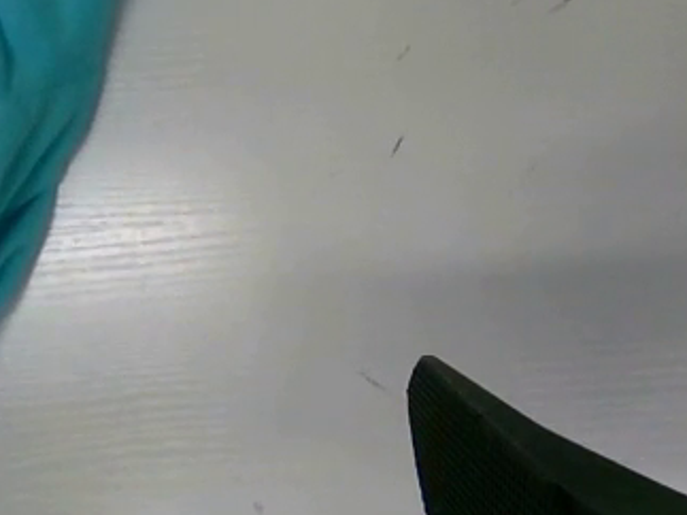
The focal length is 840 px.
what is distance of pixel [366, 30] to the camera
Answer:
It's 34.2 centimeters away.
how far apart pixel [179, 47] and pixel [218, 322]
Answer:
Just about 11.5 centimeters.
Work out how far pixel [179, 47] is from the camera's viewpoint.
Answer:
Close to 34.0 centimeters.
